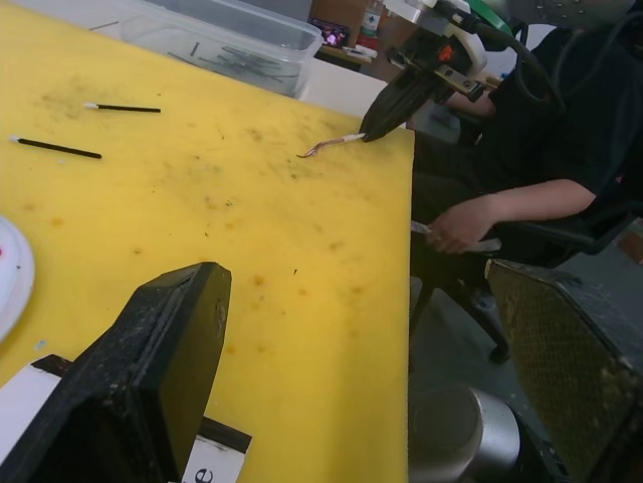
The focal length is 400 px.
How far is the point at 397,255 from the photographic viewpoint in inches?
9.81

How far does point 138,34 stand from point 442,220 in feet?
2.06

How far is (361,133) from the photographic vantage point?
0.36 m

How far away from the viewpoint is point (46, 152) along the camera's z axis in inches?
9.27

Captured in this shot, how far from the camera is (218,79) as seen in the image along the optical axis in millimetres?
383

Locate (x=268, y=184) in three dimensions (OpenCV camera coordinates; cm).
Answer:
(-3.7, -3.6, 27.2)

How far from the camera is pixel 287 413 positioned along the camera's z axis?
0.16m

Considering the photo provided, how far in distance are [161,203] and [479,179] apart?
0.86 metres

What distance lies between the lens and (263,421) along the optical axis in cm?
15.1

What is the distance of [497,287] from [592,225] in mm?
982

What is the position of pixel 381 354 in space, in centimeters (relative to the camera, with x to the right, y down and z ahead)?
(2.8, 5.7, 18.9)

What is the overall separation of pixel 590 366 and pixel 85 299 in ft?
0.59

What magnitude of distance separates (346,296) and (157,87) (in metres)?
0.26

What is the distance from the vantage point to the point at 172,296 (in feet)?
0.24

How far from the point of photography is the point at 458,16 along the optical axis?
29.6 centimetres

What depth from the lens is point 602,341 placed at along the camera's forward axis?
0.06 m

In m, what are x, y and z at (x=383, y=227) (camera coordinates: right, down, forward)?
(0.041, -0.006, 0.268)

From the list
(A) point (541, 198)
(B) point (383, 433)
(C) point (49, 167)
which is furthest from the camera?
(A) point (541, 198)

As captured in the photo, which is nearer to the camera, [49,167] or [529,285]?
[529,285]

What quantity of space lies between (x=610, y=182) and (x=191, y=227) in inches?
36.83

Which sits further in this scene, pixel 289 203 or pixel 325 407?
pixel 289 203

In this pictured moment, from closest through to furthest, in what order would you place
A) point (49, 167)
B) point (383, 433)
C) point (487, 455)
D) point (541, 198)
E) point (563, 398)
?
point (563, 398)
point (383, 433)
point (49, 167)
point (487, 455)
point (541, 198)

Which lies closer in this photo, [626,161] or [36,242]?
[36,242]
